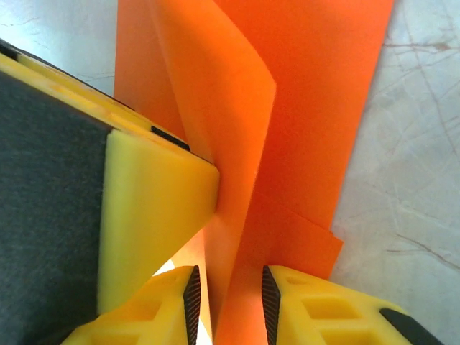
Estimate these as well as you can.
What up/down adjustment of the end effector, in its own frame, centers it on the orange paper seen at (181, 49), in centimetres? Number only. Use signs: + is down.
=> -6.9
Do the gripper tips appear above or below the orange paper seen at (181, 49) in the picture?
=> below
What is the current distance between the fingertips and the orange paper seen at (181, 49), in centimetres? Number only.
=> 7.3
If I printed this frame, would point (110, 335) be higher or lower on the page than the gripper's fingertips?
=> lower
